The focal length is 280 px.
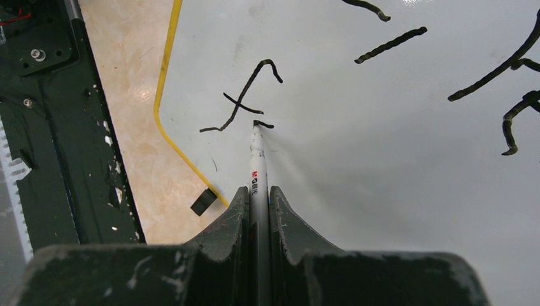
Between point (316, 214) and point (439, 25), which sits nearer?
point (439, 25)

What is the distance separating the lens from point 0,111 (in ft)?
1.004

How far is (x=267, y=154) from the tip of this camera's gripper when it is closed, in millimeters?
49

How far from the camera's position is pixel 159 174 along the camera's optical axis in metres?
0.295

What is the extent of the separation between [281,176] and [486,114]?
0.121 metres

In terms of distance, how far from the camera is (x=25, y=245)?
297mm

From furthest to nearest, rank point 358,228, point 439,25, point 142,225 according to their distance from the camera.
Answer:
point 142,225, point 358,228, point 439,25

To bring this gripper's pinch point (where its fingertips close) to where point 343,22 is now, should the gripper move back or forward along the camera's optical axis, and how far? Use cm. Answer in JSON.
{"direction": "back", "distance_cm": 2.6}

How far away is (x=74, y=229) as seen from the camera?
0.292 m

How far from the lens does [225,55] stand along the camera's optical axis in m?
0.173

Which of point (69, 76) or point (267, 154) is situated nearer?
point (267, 154)

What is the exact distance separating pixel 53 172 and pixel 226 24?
0.882 ft

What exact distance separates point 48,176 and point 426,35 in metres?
0.366

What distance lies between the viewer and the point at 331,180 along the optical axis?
0.558 ft

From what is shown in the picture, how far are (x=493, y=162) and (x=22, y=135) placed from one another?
0.415m

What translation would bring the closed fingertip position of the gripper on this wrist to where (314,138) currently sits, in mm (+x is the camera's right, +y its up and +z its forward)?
(30, 30, 13)

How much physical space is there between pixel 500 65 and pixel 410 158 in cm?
5.1

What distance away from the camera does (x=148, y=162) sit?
0.973 feet

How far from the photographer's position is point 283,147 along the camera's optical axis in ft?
0.594

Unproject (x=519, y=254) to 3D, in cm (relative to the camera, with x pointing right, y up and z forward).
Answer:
(11.4, -4.5, 12.5)

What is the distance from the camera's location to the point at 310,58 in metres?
0.140

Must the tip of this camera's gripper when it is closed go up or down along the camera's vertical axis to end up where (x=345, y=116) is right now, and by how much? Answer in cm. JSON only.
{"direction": "up", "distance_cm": 4.0}

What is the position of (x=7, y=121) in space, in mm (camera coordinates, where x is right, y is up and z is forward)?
(-294, 37, 304)

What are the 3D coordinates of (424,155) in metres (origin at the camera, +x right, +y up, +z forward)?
(0.073, 0.000, 0.129)

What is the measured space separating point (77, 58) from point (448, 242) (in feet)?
1.257

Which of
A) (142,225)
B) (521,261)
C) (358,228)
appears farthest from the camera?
(142,225)
